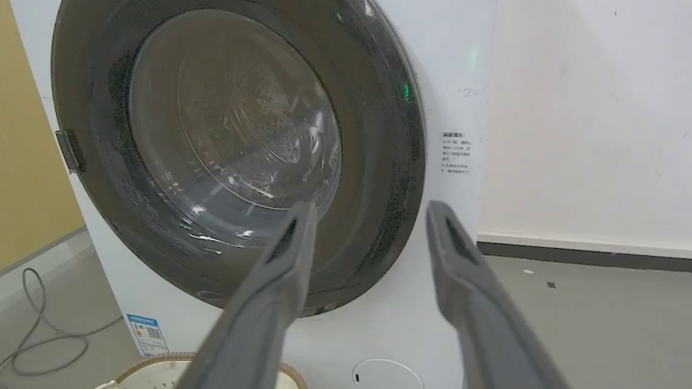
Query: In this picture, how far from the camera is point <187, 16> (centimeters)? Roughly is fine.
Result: That's 41 centimeters.
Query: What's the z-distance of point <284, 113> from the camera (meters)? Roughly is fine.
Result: It's about 0.48 meters away.
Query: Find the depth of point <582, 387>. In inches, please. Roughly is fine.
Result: 24 inches or so.
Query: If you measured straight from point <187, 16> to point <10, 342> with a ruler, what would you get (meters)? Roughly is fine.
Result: Roughly 0.90 meters in a straight line.
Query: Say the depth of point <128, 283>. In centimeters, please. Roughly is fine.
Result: 65 centimeters.
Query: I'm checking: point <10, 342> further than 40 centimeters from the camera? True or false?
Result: True
